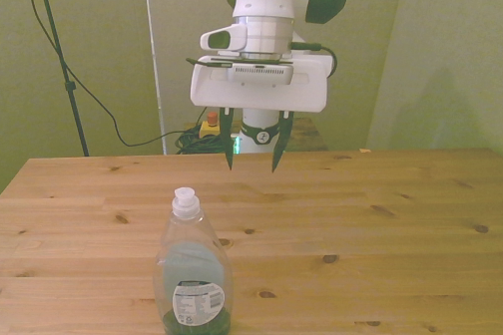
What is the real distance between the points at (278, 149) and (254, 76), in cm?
11.6
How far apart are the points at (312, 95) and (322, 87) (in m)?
0.02
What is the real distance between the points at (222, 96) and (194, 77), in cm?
4.9
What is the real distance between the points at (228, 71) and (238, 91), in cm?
3.2
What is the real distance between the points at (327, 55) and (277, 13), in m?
0.10
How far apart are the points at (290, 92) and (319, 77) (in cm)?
4.4
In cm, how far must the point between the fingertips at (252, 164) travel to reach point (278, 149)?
4.9
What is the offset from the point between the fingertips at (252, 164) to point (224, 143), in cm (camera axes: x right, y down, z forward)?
-4.7, -3.2, -1.6
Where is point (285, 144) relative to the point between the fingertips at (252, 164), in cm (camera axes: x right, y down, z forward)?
4.6, -2.9, -2.9
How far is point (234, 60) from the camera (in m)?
0.55
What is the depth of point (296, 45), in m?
0.55
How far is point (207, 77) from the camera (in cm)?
57.3
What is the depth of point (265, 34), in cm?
51.9
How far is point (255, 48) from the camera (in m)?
0.53
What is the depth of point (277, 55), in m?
0.55
